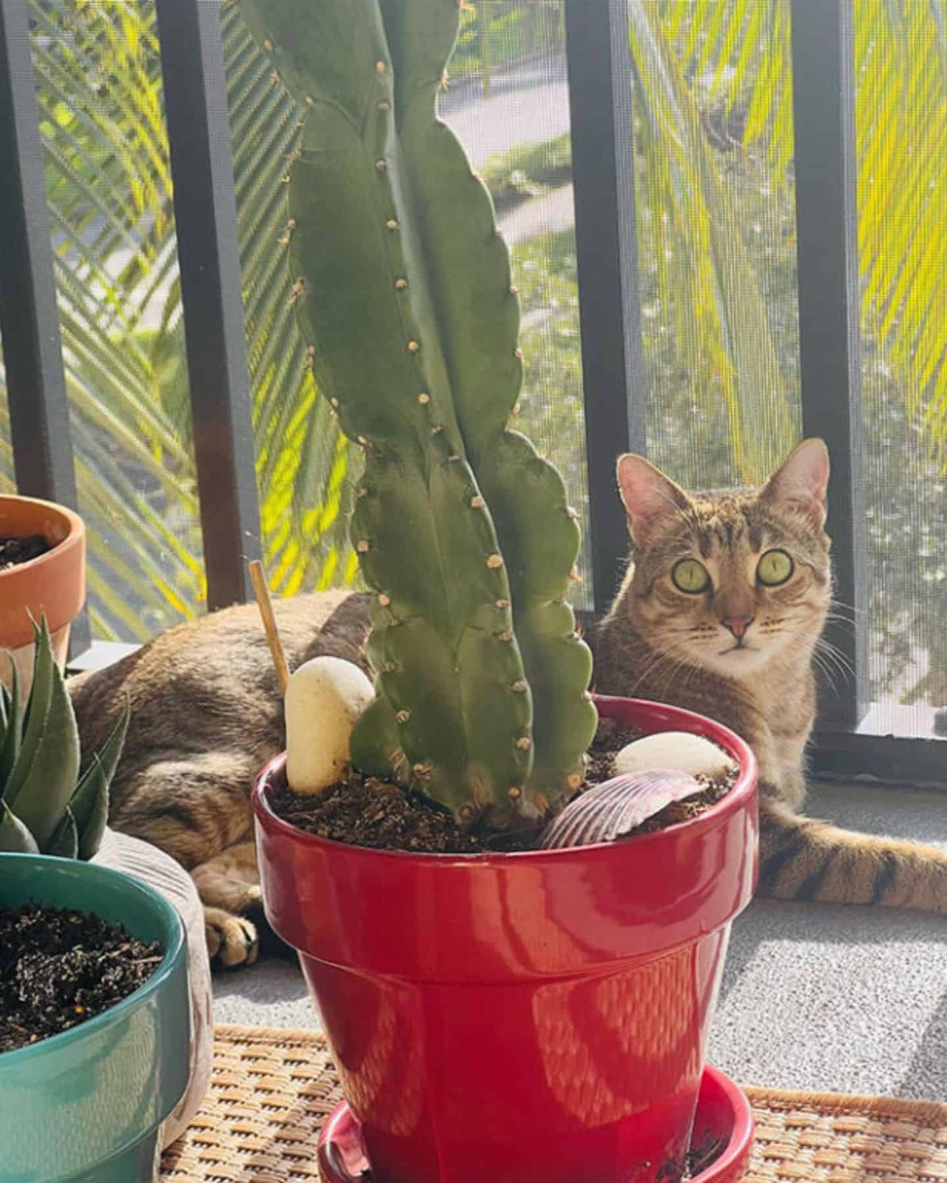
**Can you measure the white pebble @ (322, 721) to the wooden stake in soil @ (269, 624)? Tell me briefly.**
~61 mm

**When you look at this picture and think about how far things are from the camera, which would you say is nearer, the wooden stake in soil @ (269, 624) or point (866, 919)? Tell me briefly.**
The wooden stake in soil @ (269, 624) is the nearer one.

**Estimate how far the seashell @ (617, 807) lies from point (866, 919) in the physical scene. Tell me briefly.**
Approximately 584 mm.

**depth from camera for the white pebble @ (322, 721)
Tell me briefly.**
Roughly 960 mm.

